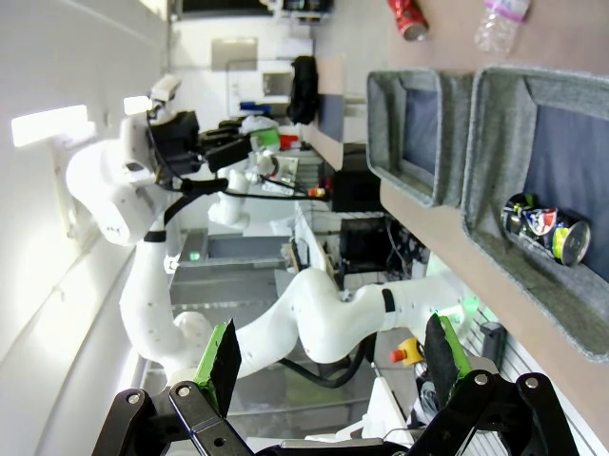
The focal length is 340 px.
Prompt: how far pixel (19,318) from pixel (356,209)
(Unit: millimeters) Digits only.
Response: 2072

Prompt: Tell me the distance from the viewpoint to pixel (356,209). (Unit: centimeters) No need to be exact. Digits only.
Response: 189

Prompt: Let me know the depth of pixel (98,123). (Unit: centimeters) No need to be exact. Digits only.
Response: 272

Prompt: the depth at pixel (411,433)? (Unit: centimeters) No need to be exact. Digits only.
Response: 84

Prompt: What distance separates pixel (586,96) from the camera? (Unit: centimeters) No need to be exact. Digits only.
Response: 25

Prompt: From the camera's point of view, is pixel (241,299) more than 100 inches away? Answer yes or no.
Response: Yes

